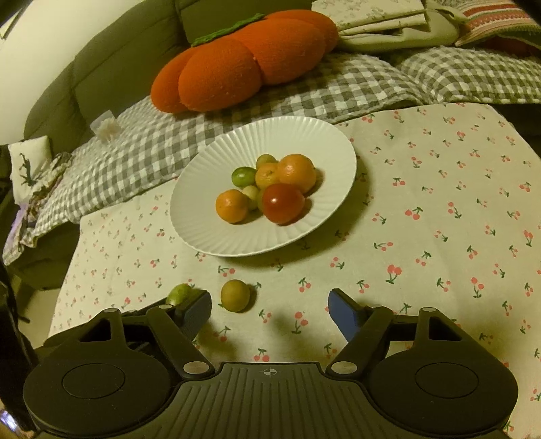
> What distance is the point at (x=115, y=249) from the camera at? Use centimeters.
Close to 36 centimeters.
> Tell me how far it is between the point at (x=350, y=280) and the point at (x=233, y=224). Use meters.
About 0.13 meters, straight-line.
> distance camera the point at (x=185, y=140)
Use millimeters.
The point at (x=185, y=140) sits about 374 millimeters away.
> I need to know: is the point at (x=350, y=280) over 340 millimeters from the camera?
Nope
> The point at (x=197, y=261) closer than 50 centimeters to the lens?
Yep
